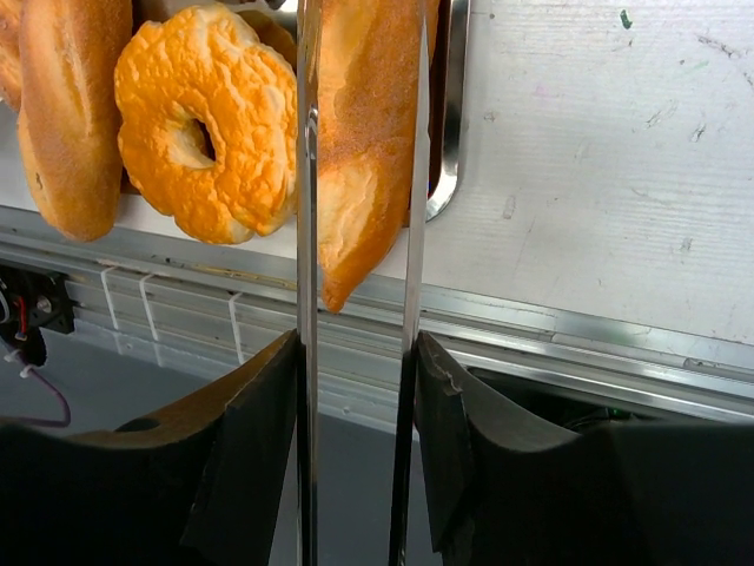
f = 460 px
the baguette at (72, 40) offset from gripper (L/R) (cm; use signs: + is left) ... +18.0
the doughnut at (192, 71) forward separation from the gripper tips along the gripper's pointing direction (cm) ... 18.0
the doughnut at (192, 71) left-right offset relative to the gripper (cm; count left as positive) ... +10.1
